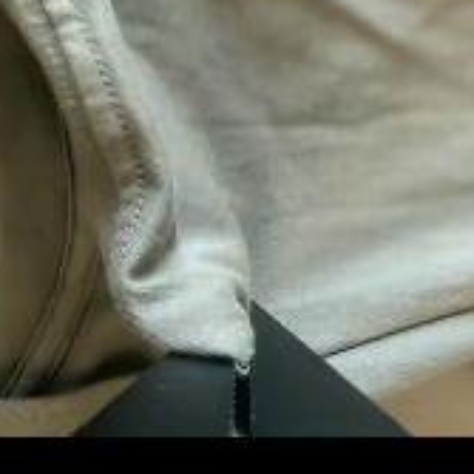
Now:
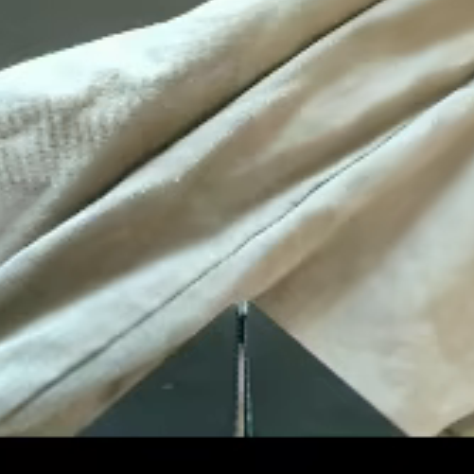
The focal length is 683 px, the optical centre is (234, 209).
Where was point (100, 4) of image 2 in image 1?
out of view
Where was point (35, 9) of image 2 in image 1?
out of view
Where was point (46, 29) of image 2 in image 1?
out of view
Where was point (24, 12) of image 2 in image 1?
out of view
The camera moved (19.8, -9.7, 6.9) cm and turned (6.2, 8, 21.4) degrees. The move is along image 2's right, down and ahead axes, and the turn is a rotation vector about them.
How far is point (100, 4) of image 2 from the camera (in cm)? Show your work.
Same point in image 1: out of view, so can't triangulate
Depth by eye ≈ 19.5 cm
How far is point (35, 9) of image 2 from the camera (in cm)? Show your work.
Same point in image 1: out of view, so can't triangulate
Depth by eye ≈ 18.9 cm
